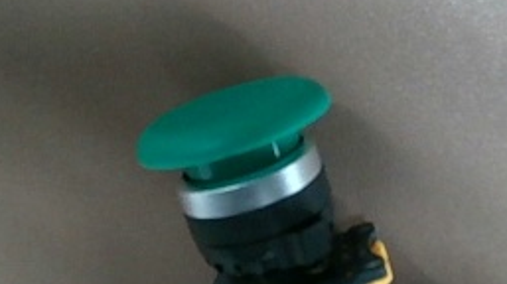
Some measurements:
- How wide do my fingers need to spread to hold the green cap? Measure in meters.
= 0.017
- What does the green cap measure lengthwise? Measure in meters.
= 0.037
